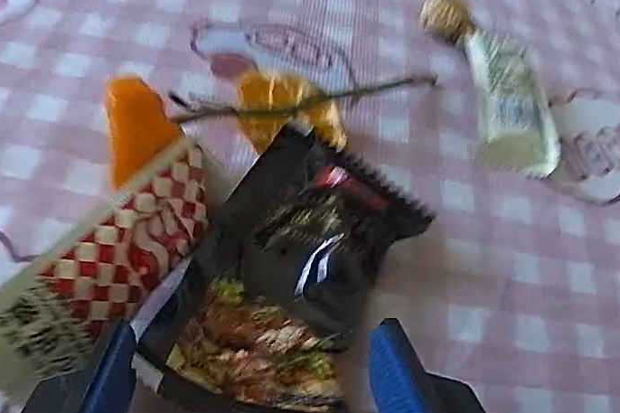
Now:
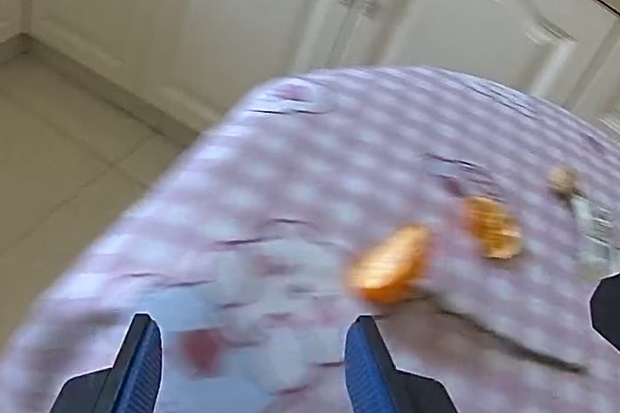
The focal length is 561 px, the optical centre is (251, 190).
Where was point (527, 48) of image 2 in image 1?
out of view
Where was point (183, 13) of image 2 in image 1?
out of view
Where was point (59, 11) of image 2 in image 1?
out of view
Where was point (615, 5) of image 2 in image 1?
out of view
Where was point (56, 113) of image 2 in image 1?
out of view
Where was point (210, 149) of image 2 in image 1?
out of view
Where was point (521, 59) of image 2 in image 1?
out of view
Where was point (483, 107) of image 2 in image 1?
out of view
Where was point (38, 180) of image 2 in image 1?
out of view
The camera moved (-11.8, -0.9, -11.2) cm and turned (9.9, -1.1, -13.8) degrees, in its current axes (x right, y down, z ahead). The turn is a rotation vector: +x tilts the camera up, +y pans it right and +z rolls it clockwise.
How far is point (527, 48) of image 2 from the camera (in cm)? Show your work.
Same point in image 1: out of view, so can't triangulate
Depth ≈ 82.1 cm
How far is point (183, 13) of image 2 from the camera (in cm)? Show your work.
Same point in image 1: out of view, so can't triangulate
Depth ≈ 113.0 cm
